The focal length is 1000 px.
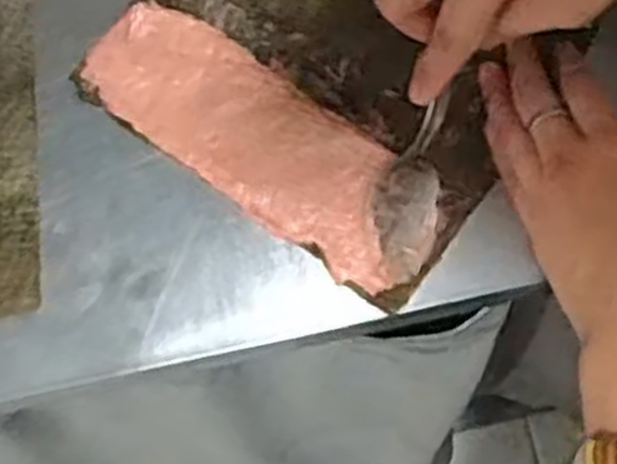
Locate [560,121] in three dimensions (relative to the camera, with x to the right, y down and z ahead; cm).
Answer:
(10.8, -4.7, 42.9)

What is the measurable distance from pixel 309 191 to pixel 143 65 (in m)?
0.105

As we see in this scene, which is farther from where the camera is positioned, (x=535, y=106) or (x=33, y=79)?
(x=33, y=79)

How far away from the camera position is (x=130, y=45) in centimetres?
48.8

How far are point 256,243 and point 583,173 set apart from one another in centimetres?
15.2

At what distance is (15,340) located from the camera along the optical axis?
1.494 ft

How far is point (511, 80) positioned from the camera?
0.451 m

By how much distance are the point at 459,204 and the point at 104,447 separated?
0.354 metres

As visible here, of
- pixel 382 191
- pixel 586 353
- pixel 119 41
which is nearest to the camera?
pixel 586 353

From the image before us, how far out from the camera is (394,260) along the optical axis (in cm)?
44.1

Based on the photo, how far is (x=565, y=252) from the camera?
400 mm

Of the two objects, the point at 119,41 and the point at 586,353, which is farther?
the point at 119,41

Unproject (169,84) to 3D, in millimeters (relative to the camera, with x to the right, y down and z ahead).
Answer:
(-67, -71, 480)

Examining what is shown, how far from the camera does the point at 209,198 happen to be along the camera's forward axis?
473 millimetres

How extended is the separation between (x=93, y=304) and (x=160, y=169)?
0.231 ft

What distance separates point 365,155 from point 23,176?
0.164 meters

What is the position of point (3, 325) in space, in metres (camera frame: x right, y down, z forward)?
(-0.138, 0.042, 0.457)

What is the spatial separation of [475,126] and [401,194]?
6.0 cm

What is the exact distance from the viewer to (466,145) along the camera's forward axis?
0.470 meters

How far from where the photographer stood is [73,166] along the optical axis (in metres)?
0.477

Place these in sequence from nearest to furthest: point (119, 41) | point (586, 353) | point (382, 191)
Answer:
1. point (586, 353)
2. point (382, 191)
3. point (119, 41)

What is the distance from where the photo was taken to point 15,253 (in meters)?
0.467

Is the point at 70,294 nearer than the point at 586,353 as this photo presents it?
No
